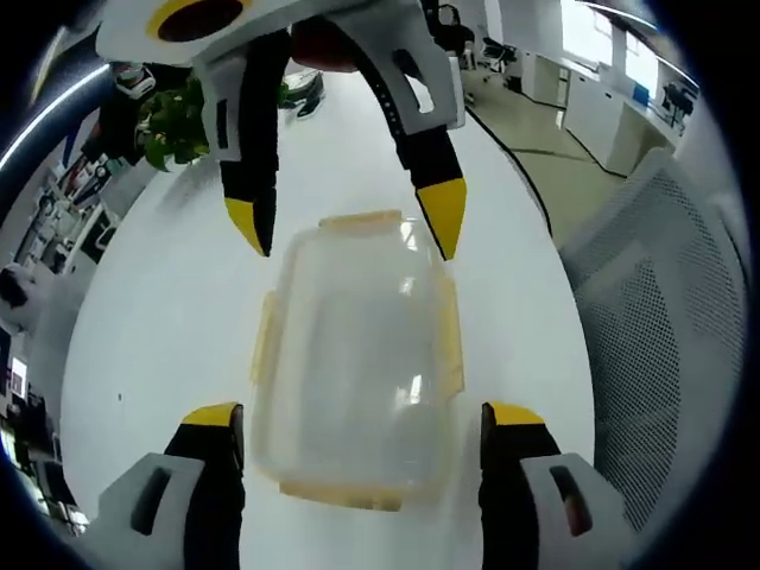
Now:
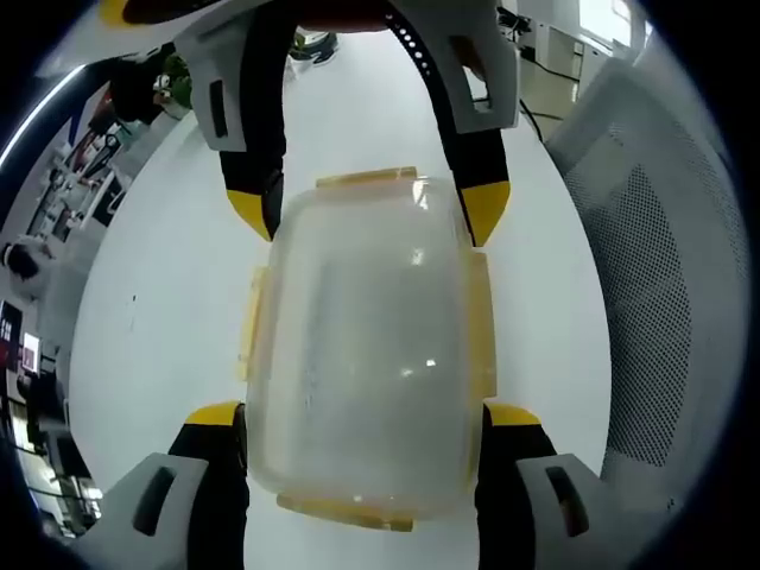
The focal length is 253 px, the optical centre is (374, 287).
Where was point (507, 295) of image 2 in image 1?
hidden
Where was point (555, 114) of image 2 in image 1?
[539, 148]
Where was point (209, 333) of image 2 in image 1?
hidden
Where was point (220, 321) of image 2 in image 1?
hidden
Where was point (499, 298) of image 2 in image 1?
hidden
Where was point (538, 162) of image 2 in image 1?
[554, 287]
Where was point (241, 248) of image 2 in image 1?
[223, 393]
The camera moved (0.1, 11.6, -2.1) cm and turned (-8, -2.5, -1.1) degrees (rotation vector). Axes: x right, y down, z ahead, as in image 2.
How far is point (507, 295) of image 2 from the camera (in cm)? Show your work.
Same point in image 1: hidden, so can't triangulate
Depth ≈ 16.7 cm
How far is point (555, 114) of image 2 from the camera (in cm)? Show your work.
Same point in image 1: (539, 148)
Lens distortion: too large to triangulate
Depth ≈ 131.1 cm
